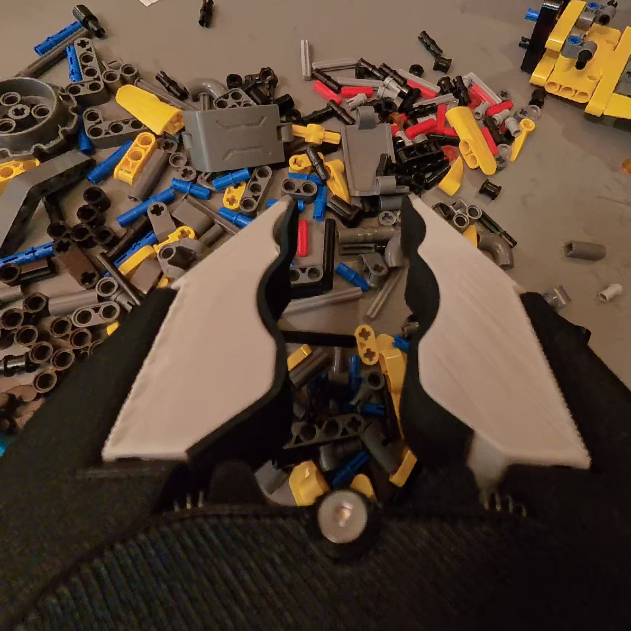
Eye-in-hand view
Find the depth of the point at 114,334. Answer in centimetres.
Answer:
8.8 centimetres.
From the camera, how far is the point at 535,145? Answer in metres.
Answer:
0.200 metres.
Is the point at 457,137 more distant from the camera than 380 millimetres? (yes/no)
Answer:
No.
